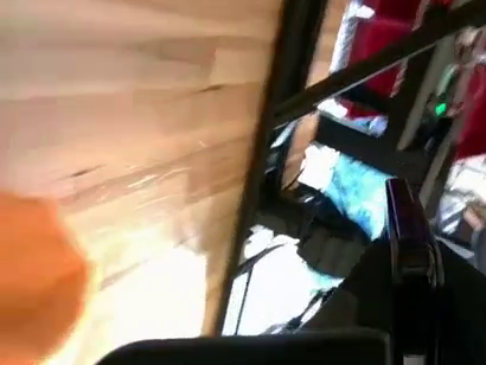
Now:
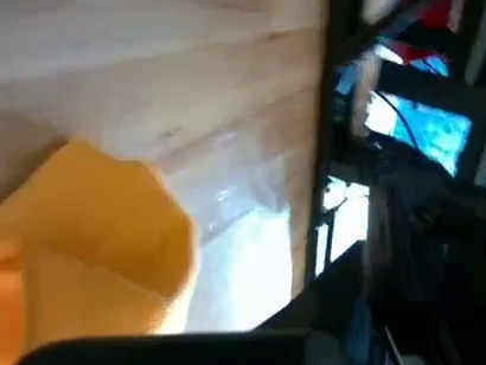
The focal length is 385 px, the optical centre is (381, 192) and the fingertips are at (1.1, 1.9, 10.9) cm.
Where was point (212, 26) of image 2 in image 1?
[145, 73]
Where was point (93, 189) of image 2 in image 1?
out of view
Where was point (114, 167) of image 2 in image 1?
[12, 204]
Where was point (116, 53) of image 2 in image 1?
[26, 90]
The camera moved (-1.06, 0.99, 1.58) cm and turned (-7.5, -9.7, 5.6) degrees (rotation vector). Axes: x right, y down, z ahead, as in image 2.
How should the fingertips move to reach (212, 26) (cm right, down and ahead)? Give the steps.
In image 1: (145, 73)
Lens distortion: small
Without the rotation = (145, 73) rotated by (7.5, 9.7, -5.6) degrees = (207, 48)
Parallax in y = 48 - 26 = 22 px
Pixels from centre = 48 - 192 = -144 px
Depth = (focal length · move down - pixels from centre · move ahead) / parallax = (385 · 0.99 - (-144) · 1.58) / 22 = (381.15 - (-227.52)) / 22 = 608.67 / 22 = 27.7 cm
Right of the camera ≈ -12.2 cm
Down from the camera ≈ -12.1 cm
Offset = (right, down, depth) - fingertips = (-12.2, -12.1, 27.7) - (1.1, 1.9, 10.9) = (-13.3, -14.0, 16.8) cm
If I closed now, would that point be between the fingertips? no
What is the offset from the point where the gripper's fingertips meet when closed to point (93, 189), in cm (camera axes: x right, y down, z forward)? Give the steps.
In image 1: out of view, so can't triangulate
Depth ≈ 21.2 cm
Right of the camera ≈ -16.1 cm
Down from the camera ≈ -0.2 cm
Offset = (right, down, depth) - fingertips = (-16.1, -0.2, 21.2) - (1.1, 1.9, 10.9) = (-17.2, -2.1, 10.3) cm
If I closed now, would that point be between the fingertips? no
